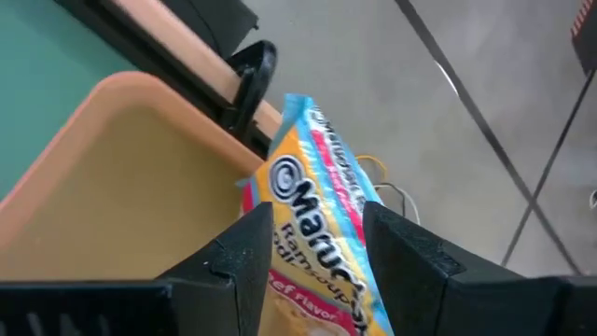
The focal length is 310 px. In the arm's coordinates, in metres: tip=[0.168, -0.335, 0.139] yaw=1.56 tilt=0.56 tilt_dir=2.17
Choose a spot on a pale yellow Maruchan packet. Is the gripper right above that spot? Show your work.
Pale yellow Maruchan packet: at (317, 219)
Where the gripper would land: (226, 183)
Offset right in the image ~ 0.023 m
Offset up in the image ~ -0.010 m
Image right, in the arm's axes = (cos(yaw), sin(yaw)) = (cos(1.56), sin(1.56)) = (0.011, 1.000)
Image up, in the arm's axes = (-sin(yaw), cos(yaw)) = (-1.000, 0.011)
Move = offset right * image right + offset up * image up = 0.023 * (0.011, 1.000) + (-0.010) * (-1.000, 0.011) = (0.010, 0.023) m
New position = tip + move = (0.168, -0.335) + (0.010, 0.023) = (0.178, -0.312) m
Length of the move = sqrt(0.010**2 + 0.023**2) = 0.025 m
Lined up (within 0.02 m)? 0.025 >= 0.02, so no
